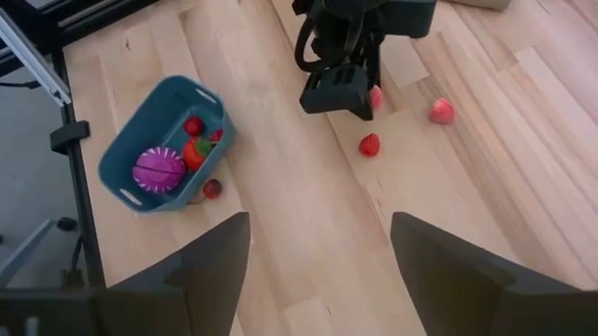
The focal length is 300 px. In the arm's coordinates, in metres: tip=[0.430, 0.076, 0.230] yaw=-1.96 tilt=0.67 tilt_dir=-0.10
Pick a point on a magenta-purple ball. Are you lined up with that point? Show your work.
Magenta-purple ball: pixel (159, 169)
Going straight down, the gripper lands at: (356, 245)
Offset right in the picture ≈ -0.216 m
Offset up in the picture ≈ 0.084 m
Picture right, in the arm's axes = (cos(yaw), sin(yaw)) = (cos(-1.96), sin(-1.96)) = (-0.379, -0.925)
Picture up, in the arm's axes = (-sin(yaw), cos(yaw)) = (0.925, -0.379)
Move = offset right · picture right + offset up · picture up = -0.216 · (-0.379, -0.925) + 0.084 · (0.925, -0.379) = (0.160, 0.168) m
Target = tip + move = (0.430, 0.076) + (0.160, 0.168) = (0.590, 0.244) m
Length of the move = √(0.160² + 0.168²) = 0.232 m
Lined up (within 0.02 m)? 0.232 ≥ 0.02, so no
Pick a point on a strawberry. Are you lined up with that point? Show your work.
Strawberry: pixel (370, 141)
Going straight down, the gripper lands at: (356, 245)
Offset right in the picture ≈ 0.023 m
Offset up in the picture ≈ 0.115 m
Picture right, in the arm's axes = (cos(yaw), sin(yaw)) = (cos(-1.96), sin(-1.96)) = (-0.379, -0.925)
Picture up, in the arm's axes = (-sin(yaw), cos(yaw)) = (0.925, -0.379)
Move = offset right · picture right + offset up · picture up = 0.023 · (-0.379, -0.925) + 0.115 · (0.925, -0.379) = (0.098, -0.065) m
Target = tip + move = (0.430, 0.076) + (0.098, -0.065) = (0.528, 0.011) m
Length of the move = √(0.098² + (-0.065)²) = 0.118 m
Lined up (within 0.02 m)? 0.118 ≥ 0.02, so no
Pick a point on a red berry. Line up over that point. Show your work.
Red berry: pixel (212, 187)
Going straight down, the gripper lands at: (356, 245)
Offset right in the picture ≈ -0.164 m
Offset up in the picture ≈ 0.068 m
Picture right, in the arm's axes = (cos(yaw), sin(yaw)) = (cos(-1.96), sin(-1.96)) = (-0.379, -0.925)
Picture up, in the arm's axes = (-sin(yaw), cos(yaw)) = (0.925, -0.379)
Move = offset right · picture right + offset up · picture up = -0.164 · (-0.379, -0.925) + 0.068 · (0.925, -0.379) = (0.125, 0.126) m
Target = tip + move = (0.430, 0.076) + (0.125, 0.126) = (0.555, 0.202) m
Length of the move = √(0.125² + 0.126²) = 0.177 m
Lined up to begin with (within 0.02 m)? 0.177 ≥ 0.02, so no
